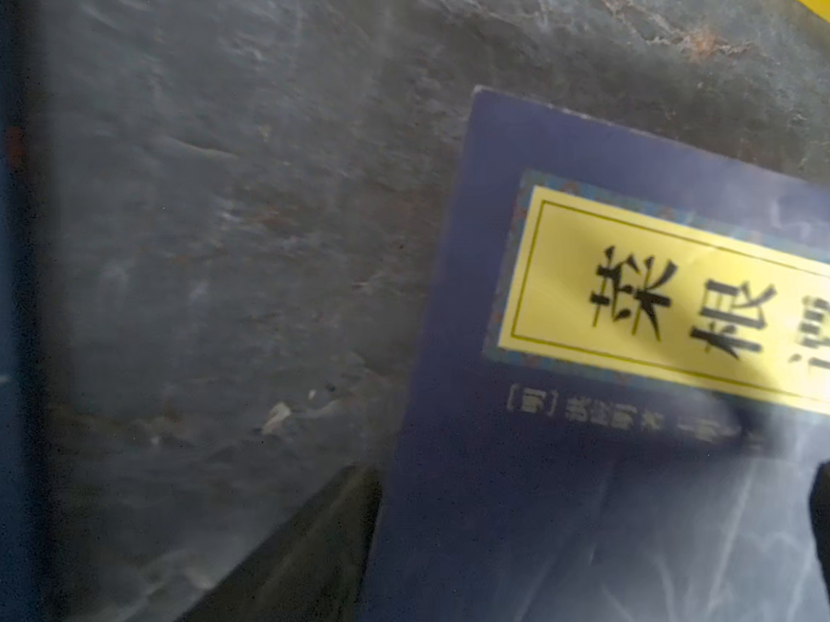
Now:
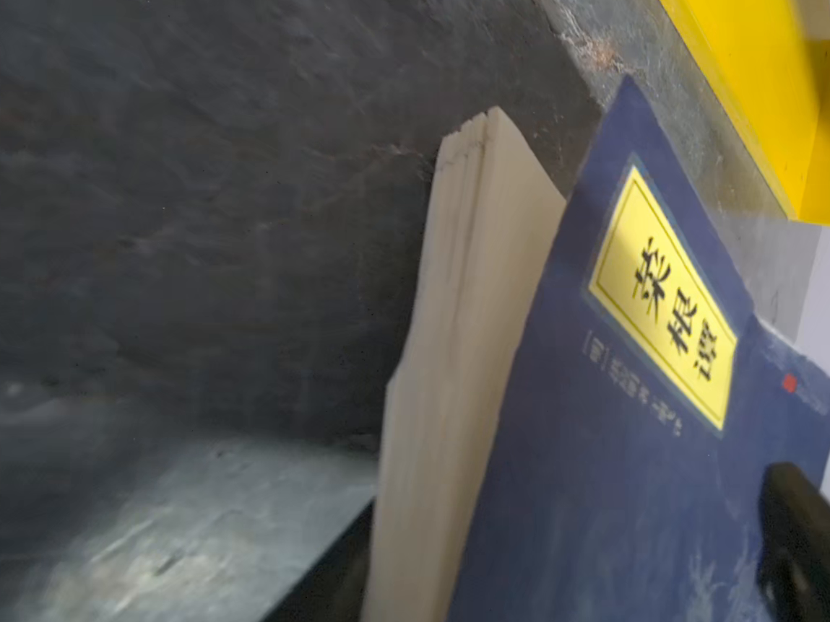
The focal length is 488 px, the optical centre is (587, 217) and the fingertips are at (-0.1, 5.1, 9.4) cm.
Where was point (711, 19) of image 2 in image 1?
out of view
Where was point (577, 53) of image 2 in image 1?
[675, 50]
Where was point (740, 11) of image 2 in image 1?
out of view
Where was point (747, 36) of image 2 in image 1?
out of view
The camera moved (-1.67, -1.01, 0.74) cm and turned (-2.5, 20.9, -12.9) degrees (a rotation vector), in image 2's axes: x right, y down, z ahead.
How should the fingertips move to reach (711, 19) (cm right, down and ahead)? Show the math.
Same point in image 1: out of view, so can't triangulate
Estimated depth ≈ 24.2 cm
Right of the camera ≈ 6.1 cm
Down from the camera ≈ -9.2 cm
Offset = (right, down, depth) - fingertips = (6.1, -9.2, 24.2) - (-0.1, 5.1, 9.4) = (6.2, -14.3, 14.8) cm
Between the fingers? no
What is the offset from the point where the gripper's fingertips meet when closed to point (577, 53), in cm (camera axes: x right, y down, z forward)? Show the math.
Same point in image 1: (675, 50)
Lens distortion: small
With the camera's turn undone = (675, 50) rotated by (2.5, -20.9, 12.9) degrees = (534, 32)
Parallax in x = 534 - 577 = -43 px
Pixels from centre = 534 - 587 = -53 px
Depth = (focal length · move right - pixels from centre · move ahead) / parallax = (488 · (-1.67) - (-53) · 0.74) / (-43) = (-814.96 - (-39.22)) / (-43) = -775.74 / (-43) = 18.0 cm
Right of the camera ≈ -0.4 cm
Down from the camera ≈ -5.7 cm
Offset = (right, down, depth) - fingertips = (-0.4, -5.7, 18.0) - (-0.1, 5.1, 9.4) = (-0.3, -10.8, 8.6) cm
Between the fingers? no
